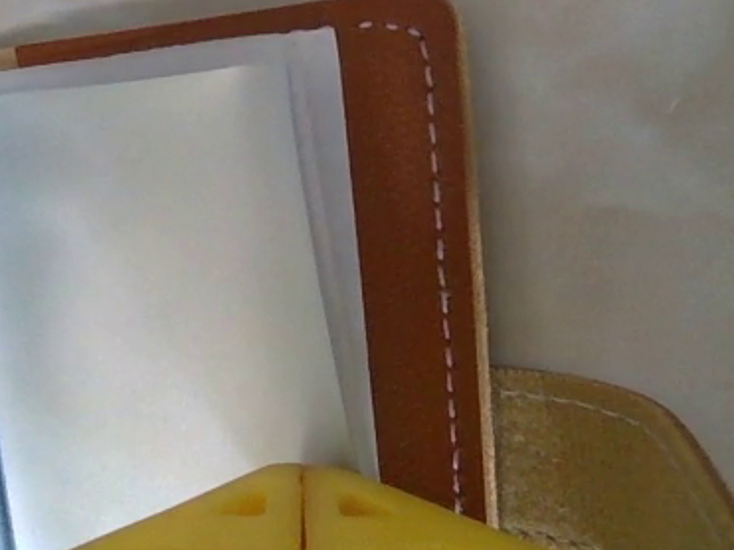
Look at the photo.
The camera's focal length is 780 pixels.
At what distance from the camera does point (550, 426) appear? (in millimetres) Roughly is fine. approx. 87 mm
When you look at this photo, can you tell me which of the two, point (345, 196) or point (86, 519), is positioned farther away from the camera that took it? point (86, 519)
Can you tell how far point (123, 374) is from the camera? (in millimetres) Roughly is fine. approx. 99 mm
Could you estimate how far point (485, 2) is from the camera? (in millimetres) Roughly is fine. approx. 81 mm
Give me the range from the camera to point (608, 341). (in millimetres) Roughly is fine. approx. 85 mm
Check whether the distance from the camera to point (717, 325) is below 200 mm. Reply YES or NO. YES
